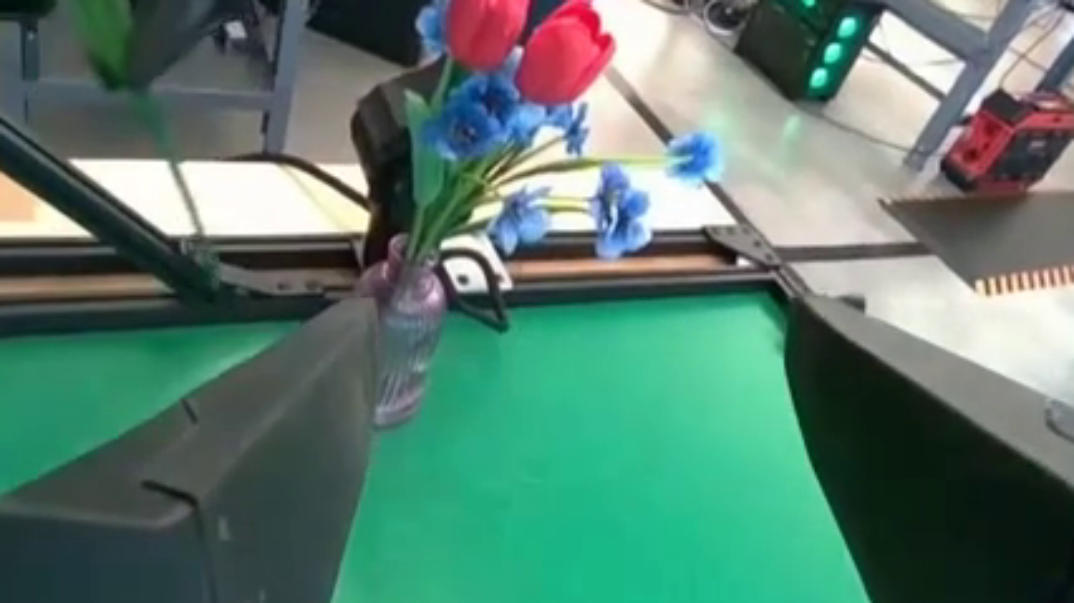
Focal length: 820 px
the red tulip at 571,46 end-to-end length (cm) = 4
